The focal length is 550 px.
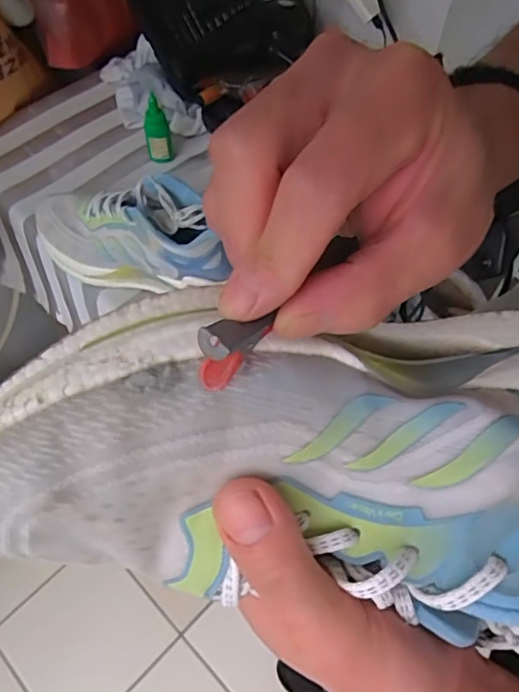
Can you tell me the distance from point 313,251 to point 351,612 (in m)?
0.12

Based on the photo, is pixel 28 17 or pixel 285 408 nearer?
pixel 285 408

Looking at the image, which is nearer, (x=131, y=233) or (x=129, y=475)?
(x=129, y=475)

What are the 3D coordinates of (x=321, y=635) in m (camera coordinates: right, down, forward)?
(0.020, 0.094, 0.183)

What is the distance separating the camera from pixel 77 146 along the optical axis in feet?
2.79

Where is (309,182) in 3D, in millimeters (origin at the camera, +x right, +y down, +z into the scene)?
(14, -48, 160)

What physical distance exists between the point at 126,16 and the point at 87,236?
1.687ft

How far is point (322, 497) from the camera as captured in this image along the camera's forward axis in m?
0.20

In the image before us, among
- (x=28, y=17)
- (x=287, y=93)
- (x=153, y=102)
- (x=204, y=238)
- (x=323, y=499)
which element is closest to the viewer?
(x=287, y=93)

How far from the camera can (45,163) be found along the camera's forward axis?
833 millimetres

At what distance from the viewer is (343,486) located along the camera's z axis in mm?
202

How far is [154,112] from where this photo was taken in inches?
30.15

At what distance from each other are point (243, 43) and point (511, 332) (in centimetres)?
73.3

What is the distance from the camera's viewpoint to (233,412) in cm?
18.2

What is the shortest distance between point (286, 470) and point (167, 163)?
2.386 feet

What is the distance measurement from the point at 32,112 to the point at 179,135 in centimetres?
24.9

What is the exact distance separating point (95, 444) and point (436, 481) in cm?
12.2

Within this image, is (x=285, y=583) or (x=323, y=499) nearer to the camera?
(x=285, y=583)

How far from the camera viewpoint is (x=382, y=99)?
16.3cm

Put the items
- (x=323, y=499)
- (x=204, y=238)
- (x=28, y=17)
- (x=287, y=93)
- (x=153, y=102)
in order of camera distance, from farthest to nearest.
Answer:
(x=28, y=17) → (x=153, y=102) → (x=204, y=238) → (x=323, y=499) → (x=287, y=93)

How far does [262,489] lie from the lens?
0.18 m

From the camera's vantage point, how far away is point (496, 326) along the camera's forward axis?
0.842ft

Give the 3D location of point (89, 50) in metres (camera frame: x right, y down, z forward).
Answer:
(-0.293, -0.510, 0.925)
